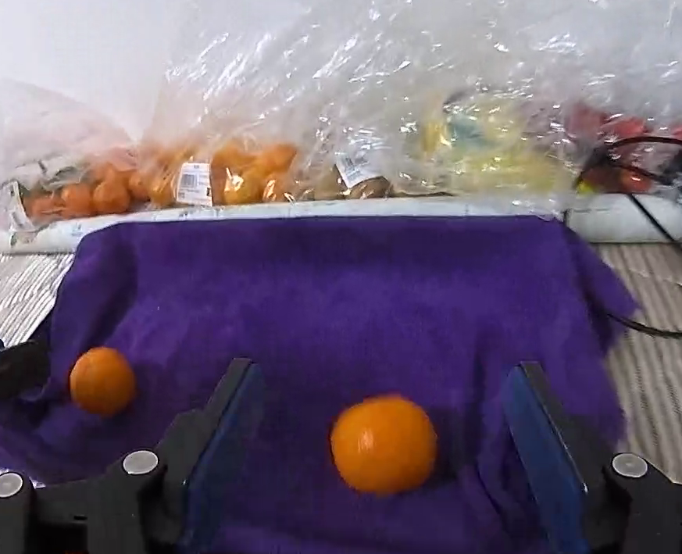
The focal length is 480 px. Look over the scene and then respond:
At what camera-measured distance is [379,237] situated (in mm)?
301

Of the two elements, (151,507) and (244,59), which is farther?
(244,59)

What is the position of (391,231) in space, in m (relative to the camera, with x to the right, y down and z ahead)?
(0.032, -0.028, 0.298)

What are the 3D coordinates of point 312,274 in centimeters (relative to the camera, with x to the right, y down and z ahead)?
(-1.9, -0.1, 31.6)

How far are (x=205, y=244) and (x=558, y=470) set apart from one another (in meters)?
0.303

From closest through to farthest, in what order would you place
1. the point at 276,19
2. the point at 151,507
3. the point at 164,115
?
the point at 151,507, the point at 276,19, the point at 164,115

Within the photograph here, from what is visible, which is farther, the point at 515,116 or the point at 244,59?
the point at 244,59

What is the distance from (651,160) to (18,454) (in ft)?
1.413

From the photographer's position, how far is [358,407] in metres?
0.190

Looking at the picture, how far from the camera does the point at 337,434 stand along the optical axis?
7.49 inches

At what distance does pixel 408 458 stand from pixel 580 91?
0.843 ft

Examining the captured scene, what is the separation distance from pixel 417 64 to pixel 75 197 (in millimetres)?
368

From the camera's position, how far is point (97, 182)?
0.461 meters

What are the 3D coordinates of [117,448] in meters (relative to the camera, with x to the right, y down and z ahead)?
(-0.127, 0.097, 0.238)

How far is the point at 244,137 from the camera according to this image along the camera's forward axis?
410mm

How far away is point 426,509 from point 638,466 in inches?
5.14

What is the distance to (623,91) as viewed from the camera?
297 mm

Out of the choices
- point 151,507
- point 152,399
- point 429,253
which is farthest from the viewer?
point 429,253

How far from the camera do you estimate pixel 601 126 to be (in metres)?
0.290

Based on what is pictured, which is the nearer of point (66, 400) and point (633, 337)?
point (633, 337)

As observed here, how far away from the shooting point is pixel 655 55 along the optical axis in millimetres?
291

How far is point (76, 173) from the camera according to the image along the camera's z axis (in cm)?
46.7

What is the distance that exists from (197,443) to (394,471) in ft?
0.354
